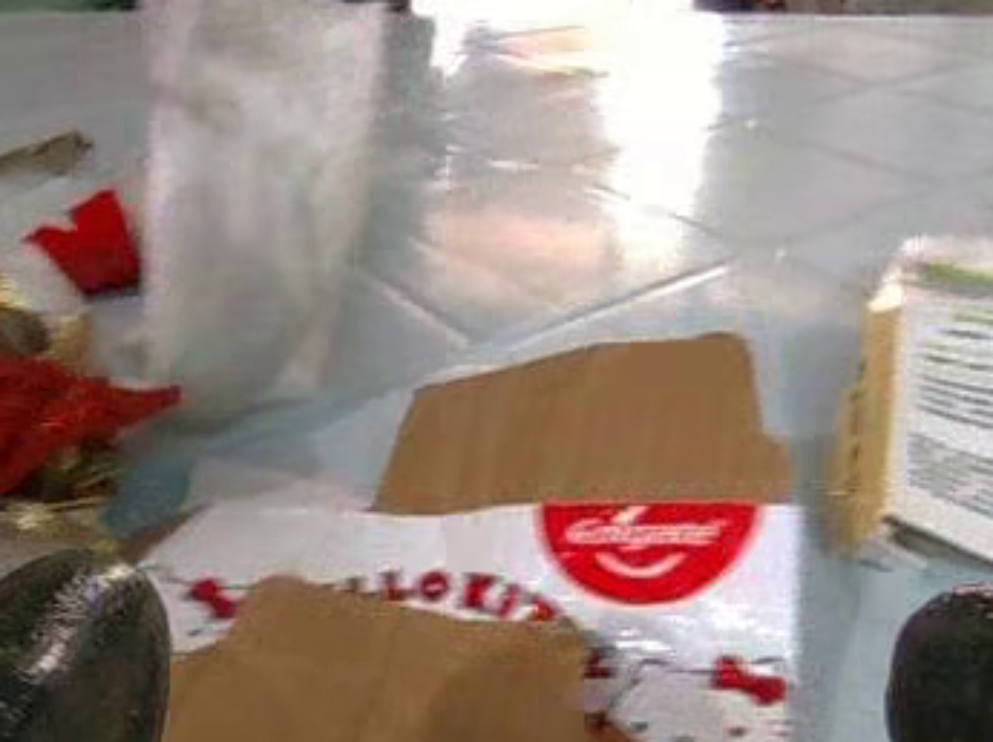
- length estimate for the red logo near column 628, row 553 (inches): 1
